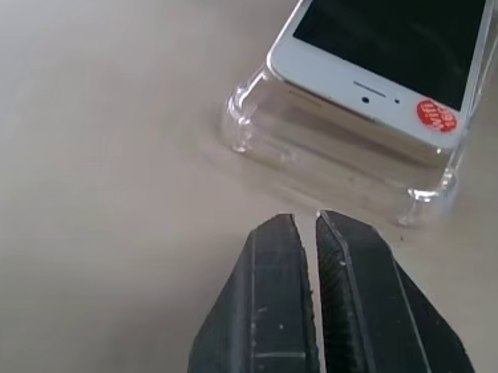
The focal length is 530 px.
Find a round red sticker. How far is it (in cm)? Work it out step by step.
Position in the image: (438, 118)
Edge pixels: (417, 106), (455, 128)
Apparent span = √((455 − 417)² + (128 − 106)²) = 44 px
Actual span ≈ 1.1 cm
Depth = focal length × actual span ÷ apparent span = 530 × 1.1 ÷ 44 = 13.2 cm
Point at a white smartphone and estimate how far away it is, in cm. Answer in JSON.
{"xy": [380, 45], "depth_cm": 14.7}
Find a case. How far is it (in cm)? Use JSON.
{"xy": [327, 161], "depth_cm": 13.1}
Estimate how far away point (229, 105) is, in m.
0.14
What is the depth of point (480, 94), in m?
0.15
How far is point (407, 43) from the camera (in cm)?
14.9
